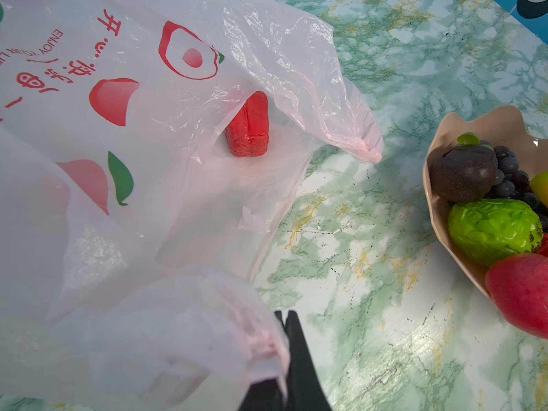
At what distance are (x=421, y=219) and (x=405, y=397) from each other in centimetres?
17.7

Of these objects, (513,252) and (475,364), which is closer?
(513,252)

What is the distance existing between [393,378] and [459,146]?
23.4 centimetres

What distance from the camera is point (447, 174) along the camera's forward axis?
23.1cm

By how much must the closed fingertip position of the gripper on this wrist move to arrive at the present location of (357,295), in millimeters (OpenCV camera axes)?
(88, 45, 155)

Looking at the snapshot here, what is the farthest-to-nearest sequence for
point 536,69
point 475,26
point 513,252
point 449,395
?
1. point 475,26
2. point 536,69
3. point 449,395
4. point 513,252

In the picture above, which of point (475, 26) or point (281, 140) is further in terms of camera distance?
point (475, 26)

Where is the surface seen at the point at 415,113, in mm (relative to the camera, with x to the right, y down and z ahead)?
(224, -135, 347)

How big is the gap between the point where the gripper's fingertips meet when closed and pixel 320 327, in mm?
165

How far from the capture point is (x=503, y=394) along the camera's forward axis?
0.757 feet

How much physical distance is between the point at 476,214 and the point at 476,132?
0.133 metres

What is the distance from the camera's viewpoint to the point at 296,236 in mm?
268

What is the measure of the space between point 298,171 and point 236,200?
0.087 m

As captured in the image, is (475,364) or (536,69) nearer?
(475,364)

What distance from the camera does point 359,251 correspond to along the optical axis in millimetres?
267

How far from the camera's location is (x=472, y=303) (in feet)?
0.844

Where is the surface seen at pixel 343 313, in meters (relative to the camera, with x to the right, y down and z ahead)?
(0.073, 0.104, 0.245)

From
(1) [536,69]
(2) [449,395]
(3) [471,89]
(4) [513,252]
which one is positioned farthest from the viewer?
(1) [536,69]

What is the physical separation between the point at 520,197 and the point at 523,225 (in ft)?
0.230

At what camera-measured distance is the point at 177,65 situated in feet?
0.633

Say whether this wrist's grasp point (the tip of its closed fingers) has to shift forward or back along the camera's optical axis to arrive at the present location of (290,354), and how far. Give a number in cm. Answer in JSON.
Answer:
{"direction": "back", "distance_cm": 2.4}

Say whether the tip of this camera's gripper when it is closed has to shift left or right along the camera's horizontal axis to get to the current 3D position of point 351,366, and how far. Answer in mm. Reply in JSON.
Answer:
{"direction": "right", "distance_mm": 73}

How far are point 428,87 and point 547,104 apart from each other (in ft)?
0.756

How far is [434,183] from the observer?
0.247 metres

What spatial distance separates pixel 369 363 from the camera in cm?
23.2

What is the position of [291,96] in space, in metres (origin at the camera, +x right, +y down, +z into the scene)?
(0.015, -0.082, 0.179)

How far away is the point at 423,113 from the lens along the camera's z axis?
348 mm
